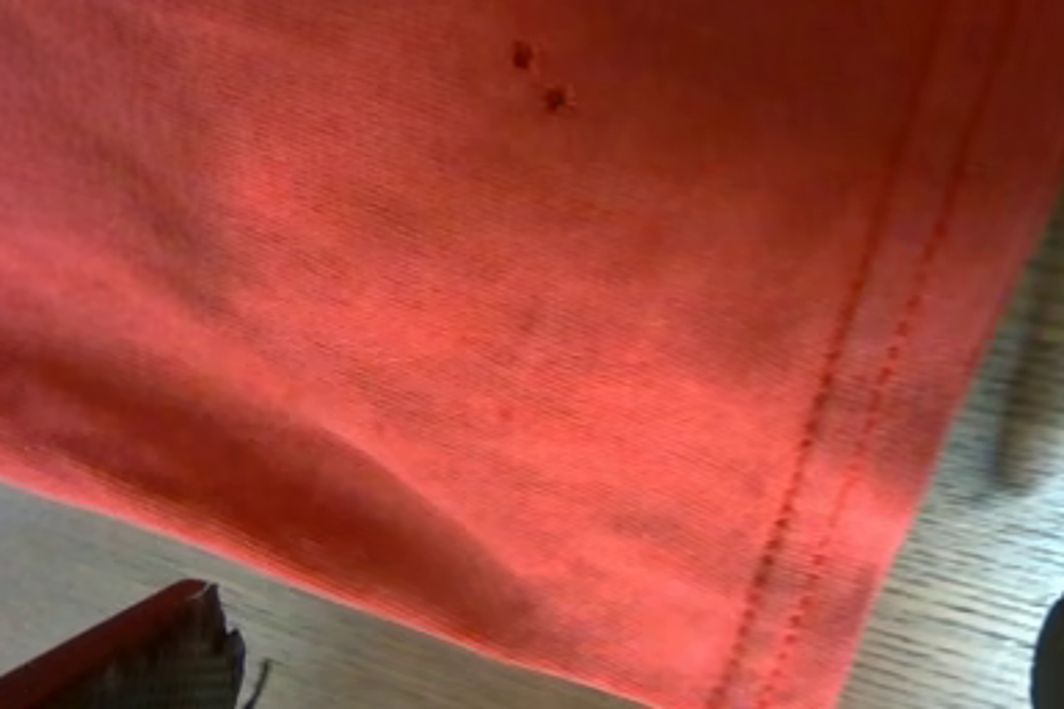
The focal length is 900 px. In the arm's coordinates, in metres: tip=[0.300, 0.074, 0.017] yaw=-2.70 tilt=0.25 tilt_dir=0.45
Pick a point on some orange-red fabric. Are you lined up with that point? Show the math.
Orange-red fabric: at (412, 172)
Spot straight below the gripper: (682, 491)
Gap right in the picture ≈ -0.034 m
Gap up in the picture ≈ 0.040 m
Picture right, in the arm's axes = (cos(yaw), sin(yaw)) = (cos(-2.70), sin(-2.70)) = (-0.904, -0.427)
Picture up, in the arm's axes = (-sin(yaw), cos(yaw)) = (0.427, -0.904)
Move = gap right × picture right + gap up × picture up = -0.034 × (-0.904, -0.427) + 0.040 × (0.427, -0.904) = (0.048, -0.022) m
Target = tip + move = (0.300, 0.074) + (0.048, -0.022) = (0.348, 0.052) m
Distance to move = √(0.048² + (-0.022)²) = 0.053 m
Lined up (within 0.02 m)? 0.053 ≥ 0.02, so no
